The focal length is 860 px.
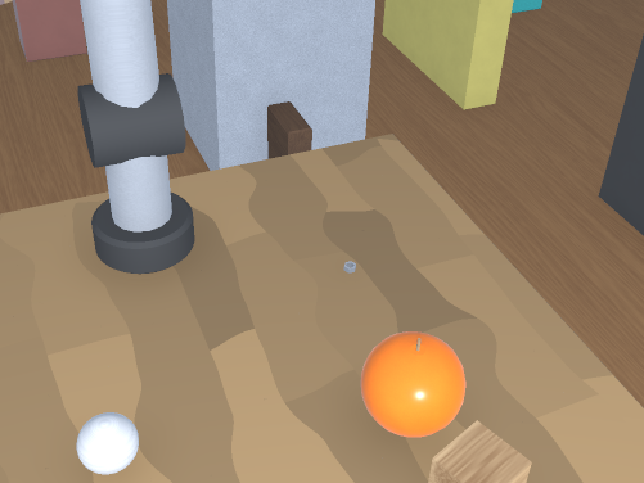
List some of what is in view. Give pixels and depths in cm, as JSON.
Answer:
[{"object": "ball", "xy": [107, 443], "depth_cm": 56.4}, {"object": "block", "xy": [477, 482], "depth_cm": 53.6}]

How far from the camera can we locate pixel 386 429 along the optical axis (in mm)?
607

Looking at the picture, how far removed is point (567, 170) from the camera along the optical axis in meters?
2.298

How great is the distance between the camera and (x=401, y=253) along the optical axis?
0.777 m

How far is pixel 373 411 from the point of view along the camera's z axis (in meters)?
0.596

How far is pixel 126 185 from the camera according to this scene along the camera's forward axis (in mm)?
704

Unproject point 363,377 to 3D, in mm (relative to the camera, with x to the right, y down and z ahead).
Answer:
(29, 95, 605)

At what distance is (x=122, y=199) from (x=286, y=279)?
0.501 feet

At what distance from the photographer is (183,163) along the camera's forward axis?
225.7 centimetres

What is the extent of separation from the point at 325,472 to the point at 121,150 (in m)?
0.288

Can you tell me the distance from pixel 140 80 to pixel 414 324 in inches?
11.50

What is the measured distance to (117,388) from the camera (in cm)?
64.6

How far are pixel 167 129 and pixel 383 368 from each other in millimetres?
254

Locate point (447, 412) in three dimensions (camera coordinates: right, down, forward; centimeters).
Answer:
(8.6, 11.7, 58.6)

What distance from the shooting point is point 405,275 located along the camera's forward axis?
75.4 cm
